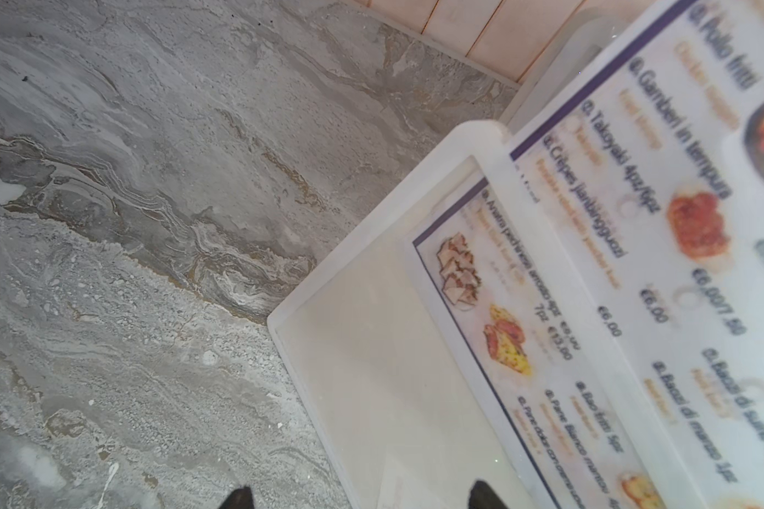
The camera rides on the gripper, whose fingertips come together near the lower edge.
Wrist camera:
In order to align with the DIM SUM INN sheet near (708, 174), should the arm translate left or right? Right.
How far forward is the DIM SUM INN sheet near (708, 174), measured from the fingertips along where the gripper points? 36 mm.
